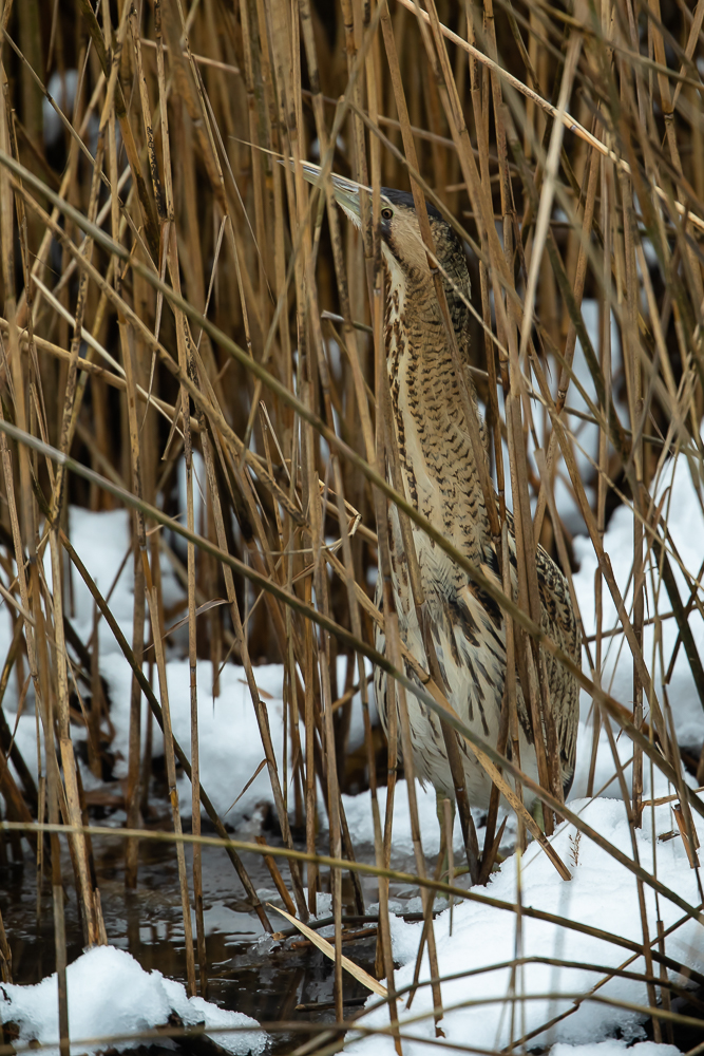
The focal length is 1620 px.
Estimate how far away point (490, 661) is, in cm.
114.3
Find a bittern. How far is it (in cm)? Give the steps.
Pixel: (452, 513)
Endpoints: (399, 191), (526, 804)
Span in the image = √((526 - 399)² + (804 - 191)²) = 626 px
True span ≈ 43.0 cm
Distance = focal length × true span / span in the image = 1620 × 43.0 / 626 = 111.3 cm
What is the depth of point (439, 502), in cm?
111.2
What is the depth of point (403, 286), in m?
1.091
